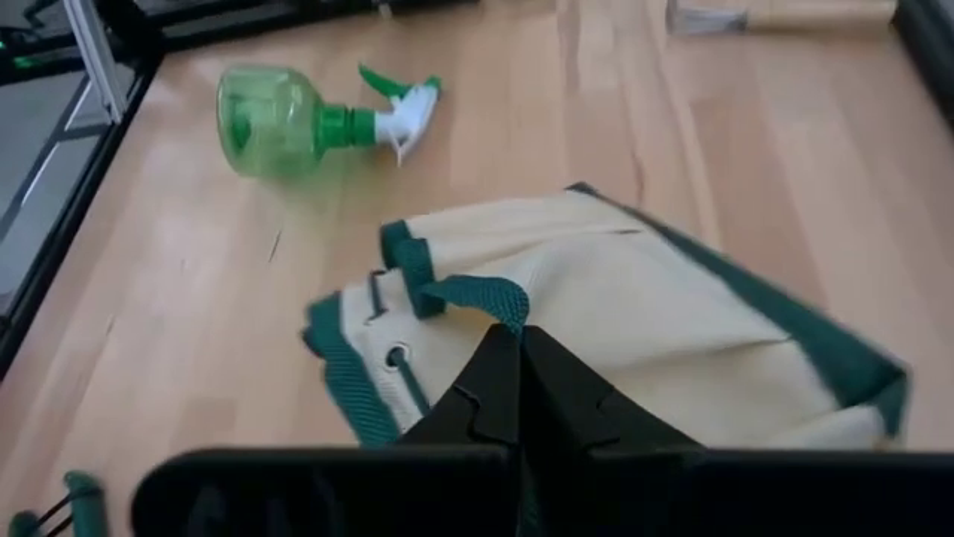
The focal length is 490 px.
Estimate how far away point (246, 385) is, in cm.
34.4
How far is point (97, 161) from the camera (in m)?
0.503
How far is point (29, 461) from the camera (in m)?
0.356
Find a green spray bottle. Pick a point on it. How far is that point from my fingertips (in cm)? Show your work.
Where the fingertips would meet: at (524, 351), depth ≈ 10.9 cm
Green spray bottle: at (279, 126), depth ≈ 37.8 cm
Ahead = object depth - fingertip depth = 37.8 - 10.9 = 26.9 cm
Right of the fingertips ≈ -16.5 cm
Down from the fingertips ≈ -13.1 cm
Distance = sqrt(ahead^2 + right^2 + down^2) = sqrt(26.9^2 + (-16.5)^2 + (-13.1)^2) = 34.2 cm
